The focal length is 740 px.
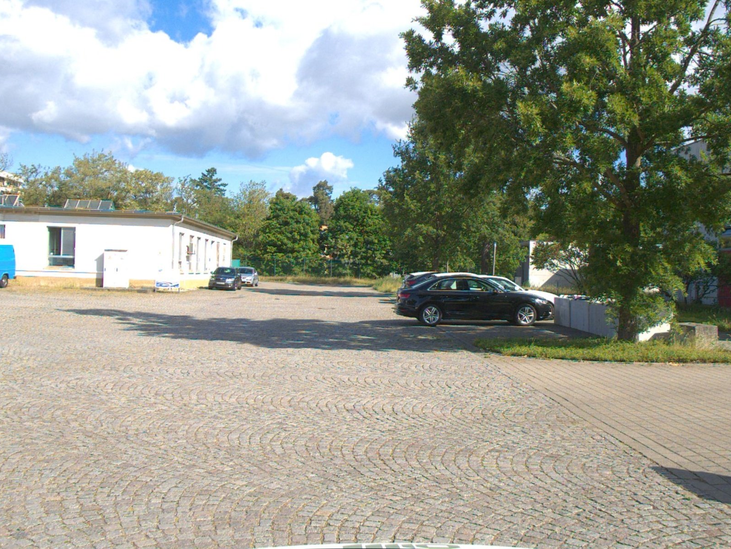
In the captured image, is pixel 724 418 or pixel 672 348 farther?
pixel 672 348

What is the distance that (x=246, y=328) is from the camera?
20.5m

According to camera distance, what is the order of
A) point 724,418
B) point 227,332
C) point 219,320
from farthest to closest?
point 219,320, point 227,332, point 724,418

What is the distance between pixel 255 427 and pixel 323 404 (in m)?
1.33

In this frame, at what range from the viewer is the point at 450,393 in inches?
370

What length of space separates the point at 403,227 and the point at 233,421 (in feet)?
126

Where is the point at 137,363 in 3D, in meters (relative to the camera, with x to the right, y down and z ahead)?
(-3.64, 1.35, 11.76)

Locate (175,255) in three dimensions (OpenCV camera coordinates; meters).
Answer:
(-10.87, -1.02, 42.07)

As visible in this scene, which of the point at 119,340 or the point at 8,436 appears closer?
the point at 8,436

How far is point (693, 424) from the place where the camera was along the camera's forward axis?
765cm

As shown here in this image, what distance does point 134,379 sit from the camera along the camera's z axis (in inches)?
391

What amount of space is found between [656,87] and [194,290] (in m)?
33.7

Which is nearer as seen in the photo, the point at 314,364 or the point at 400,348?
the point at 314,364

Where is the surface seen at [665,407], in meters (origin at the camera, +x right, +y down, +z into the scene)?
(3.50, 1.47, 8.63)

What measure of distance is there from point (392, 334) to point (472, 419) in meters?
11.0

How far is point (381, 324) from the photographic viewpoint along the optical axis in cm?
2171

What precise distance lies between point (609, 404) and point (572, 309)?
42.6 feet

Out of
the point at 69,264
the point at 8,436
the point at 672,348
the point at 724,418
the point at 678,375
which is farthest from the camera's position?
the point at 69,264

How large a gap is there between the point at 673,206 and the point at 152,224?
109ft

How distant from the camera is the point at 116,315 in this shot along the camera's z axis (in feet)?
79.4

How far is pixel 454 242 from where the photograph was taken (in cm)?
4540

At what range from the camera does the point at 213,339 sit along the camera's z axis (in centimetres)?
1643

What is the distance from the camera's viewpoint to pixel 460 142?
14840 millimetres
